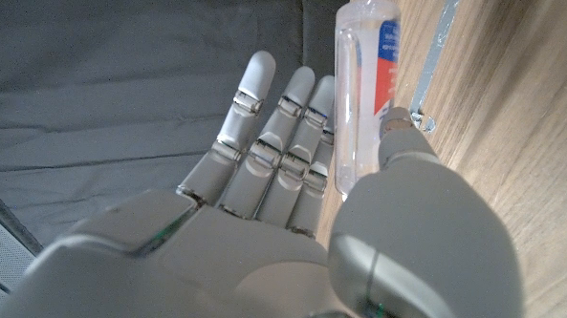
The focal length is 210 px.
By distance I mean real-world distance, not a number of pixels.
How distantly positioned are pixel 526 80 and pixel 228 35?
0.446 metres

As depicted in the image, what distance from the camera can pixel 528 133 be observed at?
0.150m

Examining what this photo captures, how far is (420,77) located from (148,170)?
0.614 metres

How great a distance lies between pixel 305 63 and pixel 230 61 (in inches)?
6.38

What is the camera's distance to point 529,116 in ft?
0.489

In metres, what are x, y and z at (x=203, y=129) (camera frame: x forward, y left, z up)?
(0.531, 0.195, 0.066)

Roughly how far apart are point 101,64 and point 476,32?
0.593 meters

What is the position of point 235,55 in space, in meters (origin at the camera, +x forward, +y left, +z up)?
(0.462, 0.099, 0.200)

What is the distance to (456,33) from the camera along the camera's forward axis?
203mm

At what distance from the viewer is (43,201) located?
574 millimetres

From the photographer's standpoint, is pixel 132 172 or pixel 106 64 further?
pixel 132 172

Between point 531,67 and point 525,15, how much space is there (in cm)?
3.5

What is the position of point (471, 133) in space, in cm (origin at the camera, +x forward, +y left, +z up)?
(19.0, -17.4, 2.2)

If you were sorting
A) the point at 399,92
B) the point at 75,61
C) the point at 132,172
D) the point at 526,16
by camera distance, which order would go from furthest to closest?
the point at 132,172, the point at 75,61, the point at 399,92, the point at 526,16

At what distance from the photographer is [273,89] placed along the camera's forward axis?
1.652 ft

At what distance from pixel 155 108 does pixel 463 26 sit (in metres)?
0.544

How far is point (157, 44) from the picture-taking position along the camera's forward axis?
1.437ft

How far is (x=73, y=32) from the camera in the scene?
0.416m

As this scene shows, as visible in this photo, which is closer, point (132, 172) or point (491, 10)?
point (491, 10)

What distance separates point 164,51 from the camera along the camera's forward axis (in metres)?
0.445

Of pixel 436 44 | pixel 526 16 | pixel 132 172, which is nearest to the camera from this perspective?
pixel 526 16

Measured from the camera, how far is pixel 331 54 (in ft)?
1.578

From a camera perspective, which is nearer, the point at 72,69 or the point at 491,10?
the point at 491,10
